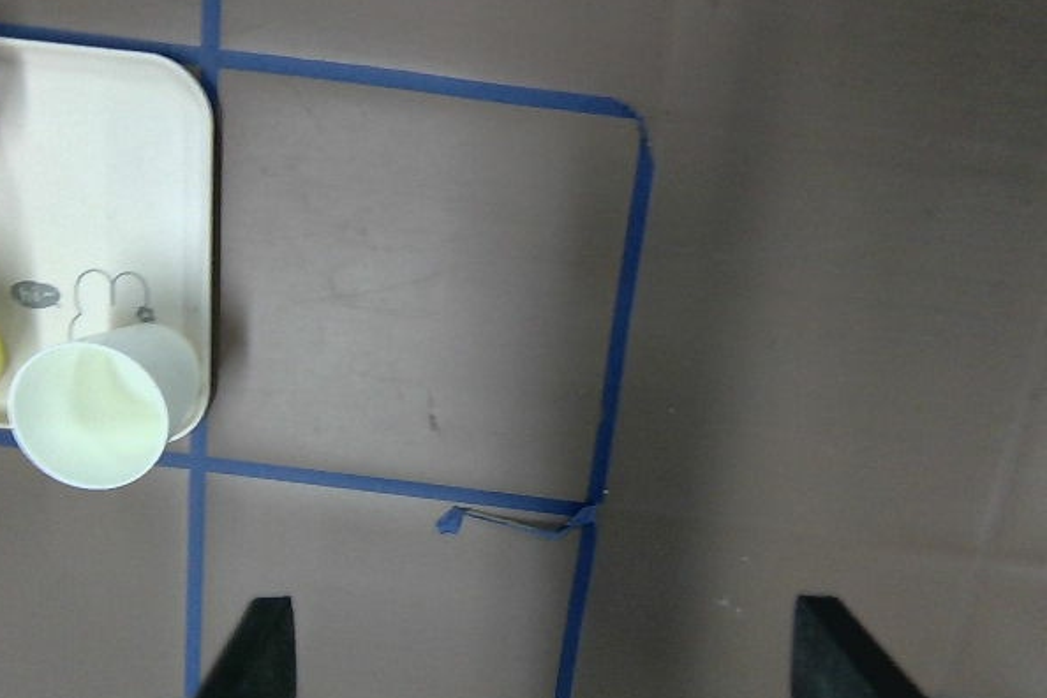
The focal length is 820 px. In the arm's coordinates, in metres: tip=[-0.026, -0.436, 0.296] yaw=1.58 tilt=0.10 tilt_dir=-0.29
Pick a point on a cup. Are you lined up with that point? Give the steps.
Cup: pixel (101, 402)
Spot straight below the gripper: (528, 304)
Error right in the image ≈ -0.247 m
Error up in the image ≈ -0.050 m
Image right, in the arm's axes = (cos(yaw), sin(yaw)) = (cos(1.58), sin(1.58)) = (-0.009, 1.000)
Image up, in the arm's axes = (-sin(yaw), cos(yaw)) = (-1.000, -0.009)
Move = error right · image right + error up · image up = -0.247 · (-0.009, 1.000) + (-0.050) · (-1.000, -0.009) = (0.052, -0.247) m
Goal = tip + move = (-0.026, -0.436) + (0.052, -0.247) = (0.026, -0.683) m
Distance to move = √(0.052² + (-0.247)²) = 0.252 m
Lined up (within 0.02 m)? 0.252 ≥ 0.02, so no
